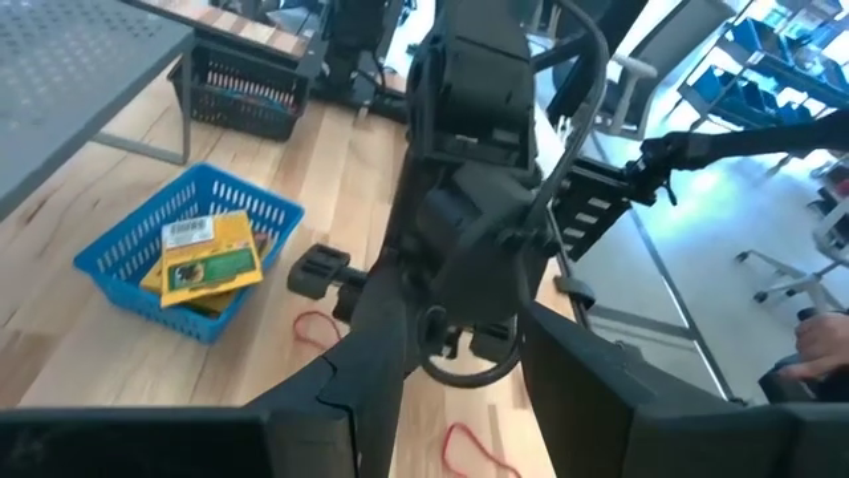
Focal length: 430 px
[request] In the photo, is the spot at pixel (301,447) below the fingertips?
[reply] yes
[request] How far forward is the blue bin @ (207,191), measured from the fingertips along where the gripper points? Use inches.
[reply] 12.3in
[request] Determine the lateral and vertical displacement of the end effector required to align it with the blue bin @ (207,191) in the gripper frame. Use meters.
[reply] 0.226m to the left / 0.040m down
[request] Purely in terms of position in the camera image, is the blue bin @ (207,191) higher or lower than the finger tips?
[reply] higher
